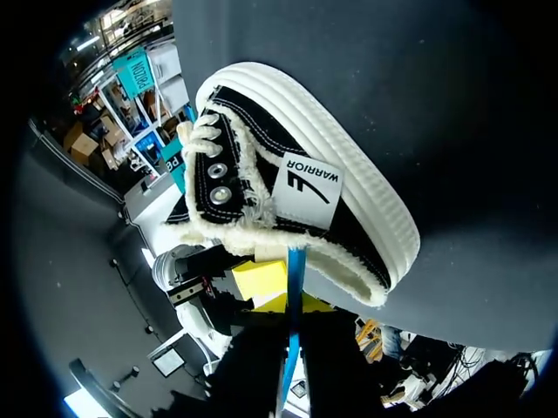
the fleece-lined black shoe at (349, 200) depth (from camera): 10 centimetres
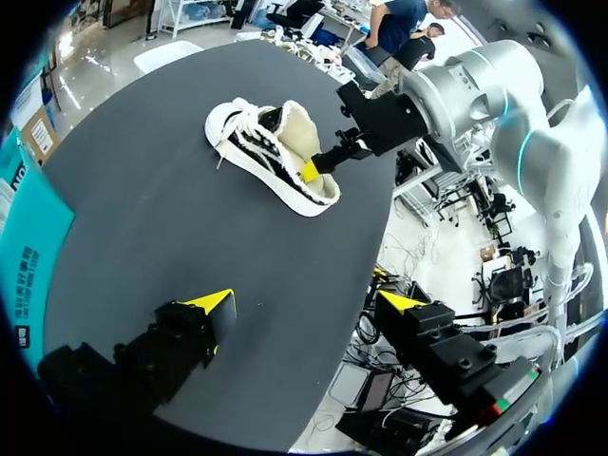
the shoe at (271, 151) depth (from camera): 26 centimetres
